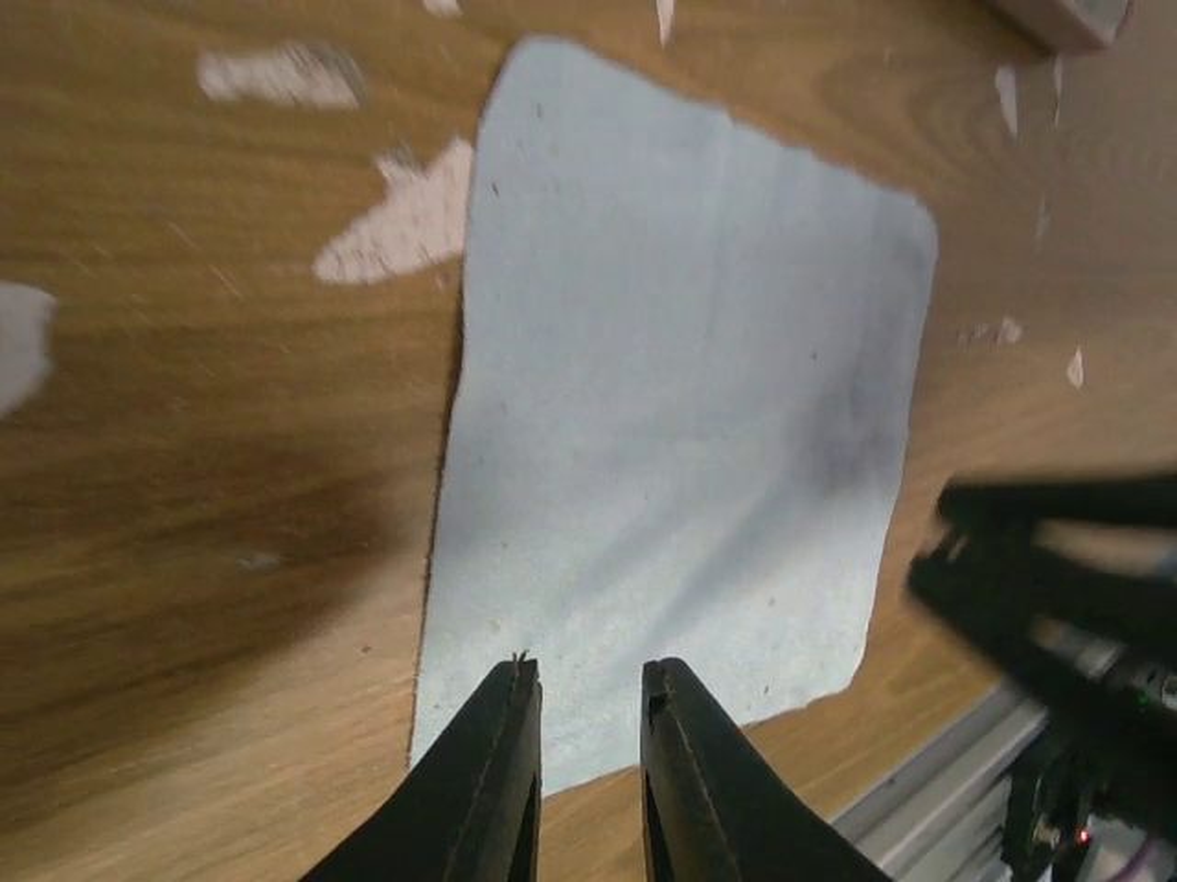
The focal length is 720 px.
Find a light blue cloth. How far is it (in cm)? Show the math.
Position in the image: (696, 298)
Edges: (615, 768), (720, 111)
Apparent size = √((720 - 615)² + (768 - 111)²) = 665 px
Real size ≈ 13.4 cm
Depth = focal length × real size / apparent size = 720 × 13.4 / 665 = 14.5 cm
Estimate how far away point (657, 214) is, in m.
0.132
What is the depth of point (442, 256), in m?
0.108
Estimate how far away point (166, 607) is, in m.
0.093
